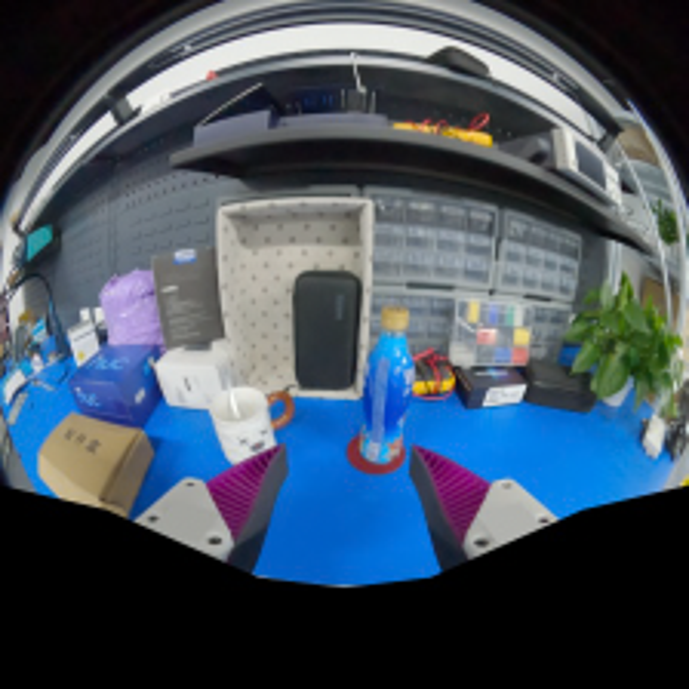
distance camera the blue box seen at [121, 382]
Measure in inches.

The blue box seen at [121, 382] sits about 16.7 in away.

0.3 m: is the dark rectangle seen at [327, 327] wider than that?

no

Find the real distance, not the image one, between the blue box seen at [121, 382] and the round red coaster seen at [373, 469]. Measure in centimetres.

Close to 56.2 cm.

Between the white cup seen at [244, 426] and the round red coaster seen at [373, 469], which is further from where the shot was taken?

The round red coaster is deeper.

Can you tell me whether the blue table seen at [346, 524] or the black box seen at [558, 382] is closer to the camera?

Should be the blue table.

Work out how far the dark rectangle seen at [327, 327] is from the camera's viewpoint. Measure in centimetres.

57.4 cm, roughly.

